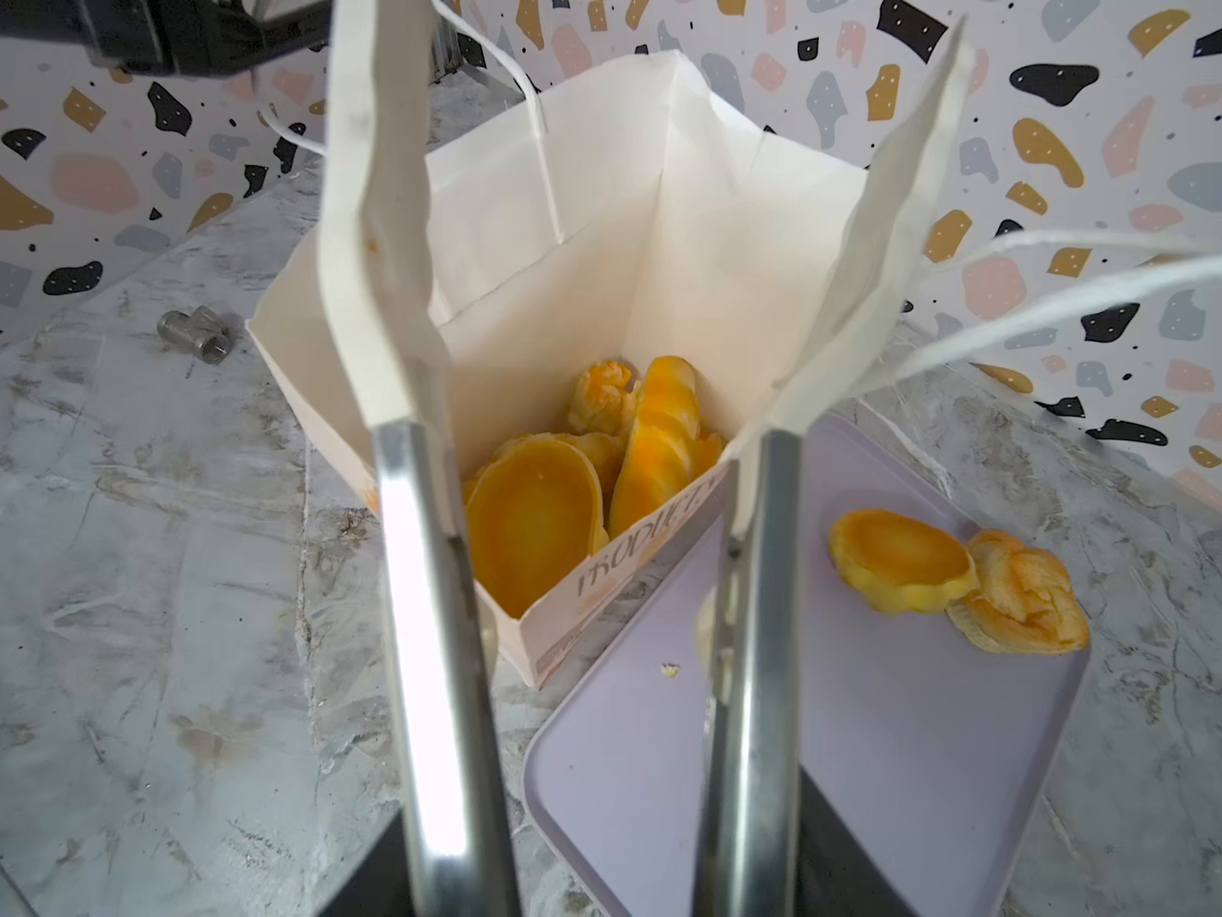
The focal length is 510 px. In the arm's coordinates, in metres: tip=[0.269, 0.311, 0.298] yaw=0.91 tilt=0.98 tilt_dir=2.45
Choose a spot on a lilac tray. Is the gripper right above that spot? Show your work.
Lilac tray: pixel (934, 724)
Where the gripper would land: (584, 761)
Error right in the image ~ 0.248 m
Error up in the image ~ 0.021 m
Image right, in the arm's axes = (cos(yaw), sin(yaw)) = (cos(0.91), sin(0.91)) = (0.614, 0.790)
Image up, in the arm's axes = (-sin(yaw), cos(yaw)) = (-0.790, 0.614)
Move = error right * image right + error up * image up = 0.248 * (0.614, 0.790) + 0.021 * (-0.790, 0.614) = (0.136, 0.209) m
Target = tip + move = (0.269, 0.311) + (0.136, 0.209) = (0.405, 0.520) m
Length of the move = sqrt(0.136**2 + 0.209**2) = 0.249 m
Lined up (within 0.02 m)? 0.249 >= 0.02, so no
